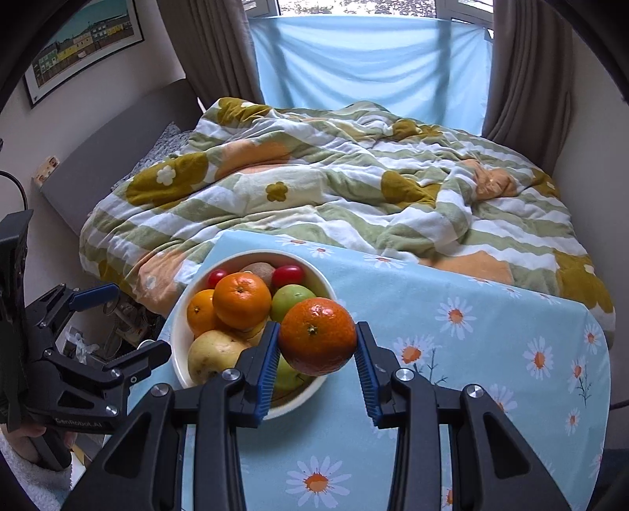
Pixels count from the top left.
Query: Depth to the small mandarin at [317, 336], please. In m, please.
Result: Looks like 0.095 meters.
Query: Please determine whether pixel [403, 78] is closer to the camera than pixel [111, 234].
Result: nope
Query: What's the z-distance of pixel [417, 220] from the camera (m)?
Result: I'd estimate 0.480 meters.
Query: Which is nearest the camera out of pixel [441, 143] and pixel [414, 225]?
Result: Pixel [414, 225].
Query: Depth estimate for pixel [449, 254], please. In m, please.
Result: The camera is 0.496 meters from pixel [449, 254].
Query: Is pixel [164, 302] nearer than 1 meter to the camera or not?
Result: yep
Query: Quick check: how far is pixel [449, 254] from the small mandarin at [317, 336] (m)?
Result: It comes to 0.511 meters.
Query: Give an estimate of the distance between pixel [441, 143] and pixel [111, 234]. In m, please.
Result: It comes to 1.283 meters.
